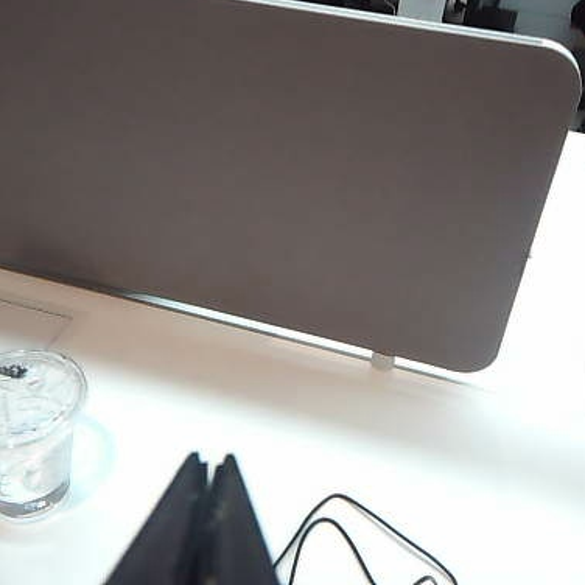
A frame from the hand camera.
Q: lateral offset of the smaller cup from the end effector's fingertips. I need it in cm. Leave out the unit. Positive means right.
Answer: -17.6
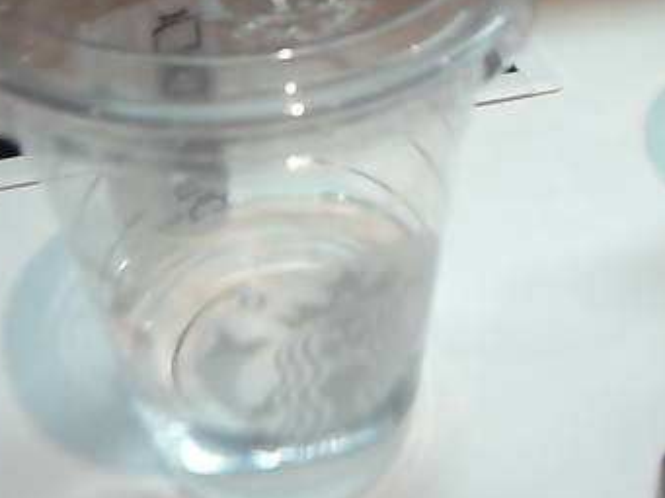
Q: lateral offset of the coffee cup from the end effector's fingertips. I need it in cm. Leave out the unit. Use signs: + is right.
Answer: -4.0
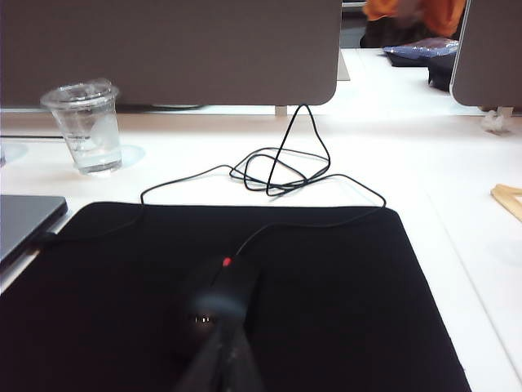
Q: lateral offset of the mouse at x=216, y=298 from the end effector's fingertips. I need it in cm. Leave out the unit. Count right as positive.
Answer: -2.9
